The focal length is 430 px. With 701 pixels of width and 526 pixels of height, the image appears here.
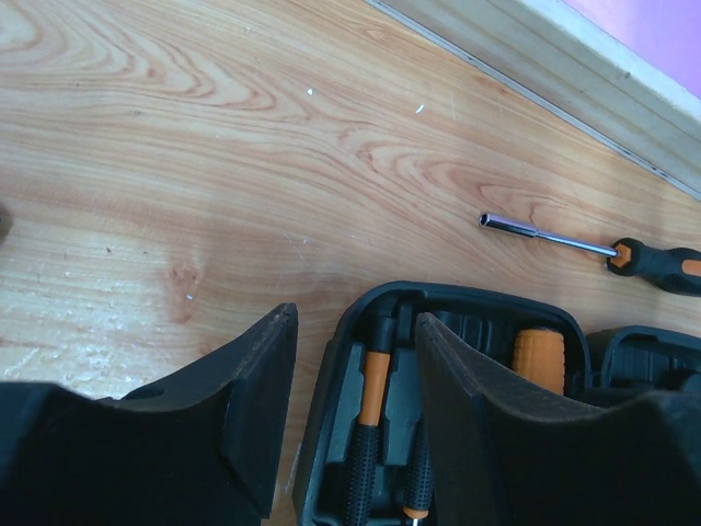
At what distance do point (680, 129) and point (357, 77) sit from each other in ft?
0.666

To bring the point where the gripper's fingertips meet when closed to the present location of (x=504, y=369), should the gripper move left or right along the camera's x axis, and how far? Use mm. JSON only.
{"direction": "right", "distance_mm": 33}

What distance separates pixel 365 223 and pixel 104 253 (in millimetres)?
121

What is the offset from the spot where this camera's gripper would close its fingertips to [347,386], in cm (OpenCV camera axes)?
(-0.3, 3.3, 3.5)

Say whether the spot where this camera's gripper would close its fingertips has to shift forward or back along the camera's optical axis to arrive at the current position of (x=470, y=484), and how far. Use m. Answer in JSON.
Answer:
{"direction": "back", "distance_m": 0.073}

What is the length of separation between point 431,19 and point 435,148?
0.233 feet

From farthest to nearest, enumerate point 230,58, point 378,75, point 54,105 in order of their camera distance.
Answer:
1. point 378,75
2. point 230,58
3. point 54,105

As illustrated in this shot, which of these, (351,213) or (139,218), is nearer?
(139,218)

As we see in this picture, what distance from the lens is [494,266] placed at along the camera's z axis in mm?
250

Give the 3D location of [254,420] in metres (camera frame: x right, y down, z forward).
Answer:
(-0.022, 0.033, 0.093)

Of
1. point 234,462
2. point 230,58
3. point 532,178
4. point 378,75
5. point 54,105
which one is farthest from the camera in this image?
point 532,178

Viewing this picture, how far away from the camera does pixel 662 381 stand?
27.8 cm

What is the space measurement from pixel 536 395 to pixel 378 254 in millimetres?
150

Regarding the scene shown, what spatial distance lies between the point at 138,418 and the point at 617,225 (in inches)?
12.65

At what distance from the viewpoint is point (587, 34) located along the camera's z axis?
0.223 m

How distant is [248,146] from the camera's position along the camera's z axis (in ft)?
0.674

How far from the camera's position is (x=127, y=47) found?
0.190 meters

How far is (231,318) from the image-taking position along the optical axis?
195 millimetres

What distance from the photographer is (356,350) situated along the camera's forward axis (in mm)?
187

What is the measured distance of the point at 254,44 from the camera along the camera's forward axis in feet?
0.695

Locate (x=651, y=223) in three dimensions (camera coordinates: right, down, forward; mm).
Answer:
(211, -31, 304)

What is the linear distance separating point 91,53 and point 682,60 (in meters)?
0.394

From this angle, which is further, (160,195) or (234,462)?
(160,195)

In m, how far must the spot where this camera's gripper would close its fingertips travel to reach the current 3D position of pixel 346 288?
0.067

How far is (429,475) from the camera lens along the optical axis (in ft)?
0.635

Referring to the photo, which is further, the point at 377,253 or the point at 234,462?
the point at 377,253

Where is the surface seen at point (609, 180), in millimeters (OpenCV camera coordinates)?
(174, -60, 293)
